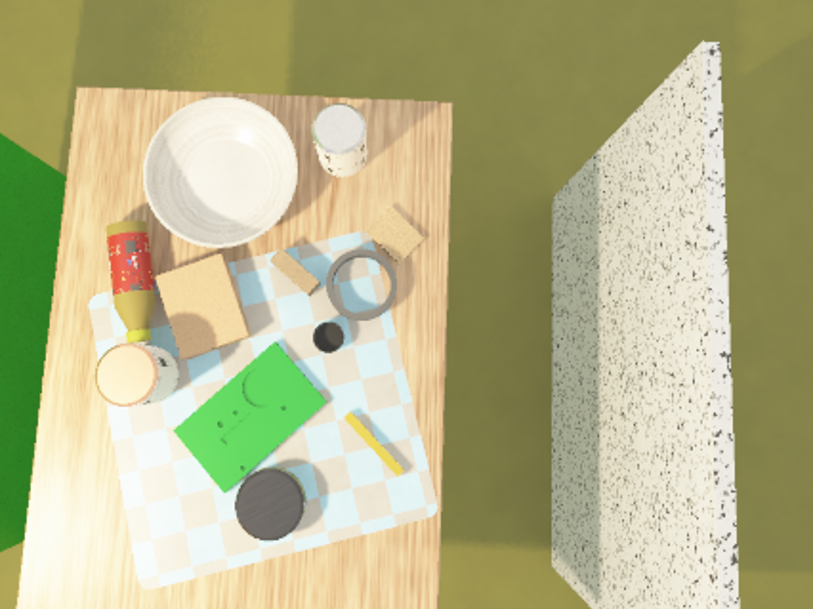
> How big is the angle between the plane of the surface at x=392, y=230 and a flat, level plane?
0 deg
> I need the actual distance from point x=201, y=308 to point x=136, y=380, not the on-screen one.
0.130 metres
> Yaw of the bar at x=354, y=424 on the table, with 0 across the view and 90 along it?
46 deg
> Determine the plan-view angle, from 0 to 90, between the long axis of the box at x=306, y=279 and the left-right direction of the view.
41 deg
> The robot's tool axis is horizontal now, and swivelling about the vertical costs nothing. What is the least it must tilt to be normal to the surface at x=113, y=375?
90 deg
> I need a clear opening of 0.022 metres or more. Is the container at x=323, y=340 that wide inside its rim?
yes
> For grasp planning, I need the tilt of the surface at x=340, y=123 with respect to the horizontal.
0 deg
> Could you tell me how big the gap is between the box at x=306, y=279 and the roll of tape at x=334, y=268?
0.008 metres
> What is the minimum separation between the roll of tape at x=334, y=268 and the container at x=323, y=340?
0.014 metres
